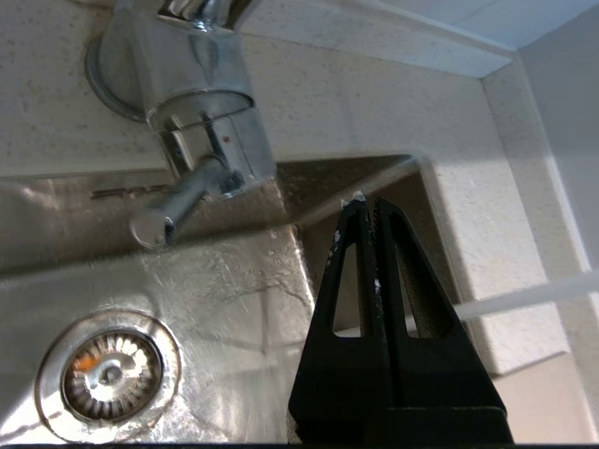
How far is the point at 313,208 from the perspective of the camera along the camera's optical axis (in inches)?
18.35

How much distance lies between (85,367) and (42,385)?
0.033 metres

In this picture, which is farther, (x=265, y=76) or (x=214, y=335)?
(x=214, y=335)

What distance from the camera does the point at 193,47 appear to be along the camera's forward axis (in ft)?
0.628

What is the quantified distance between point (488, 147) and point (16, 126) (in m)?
0.456

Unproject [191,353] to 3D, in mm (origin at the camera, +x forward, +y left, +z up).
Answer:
(431, 111, -134)

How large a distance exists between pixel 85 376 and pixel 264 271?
8.37 inches

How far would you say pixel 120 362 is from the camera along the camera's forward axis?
39.3cm

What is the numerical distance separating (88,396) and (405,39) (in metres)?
0.428

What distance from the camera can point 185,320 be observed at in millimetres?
438

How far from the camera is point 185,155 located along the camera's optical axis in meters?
0.197

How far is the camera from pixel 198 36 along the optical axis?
192 mm

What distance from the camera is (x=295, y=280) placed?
518 millimetres

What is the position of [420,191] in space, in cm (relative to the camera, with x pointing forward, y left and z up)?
(40.4, -12.3, 3.3)

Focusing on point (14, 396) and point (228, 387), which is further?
point (228, 387)

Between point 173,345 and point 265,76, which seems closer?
point 265,76

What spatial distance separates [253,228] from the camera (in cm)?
48.1

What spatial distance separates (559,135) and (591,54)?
0.279 feet

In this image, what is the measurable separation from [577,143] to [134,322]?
0.498 metres

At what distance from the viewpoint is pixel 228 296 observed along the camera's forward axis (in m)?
0.473

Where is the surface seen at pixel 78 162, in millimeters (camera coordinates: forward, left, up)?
(236, 121, 34)
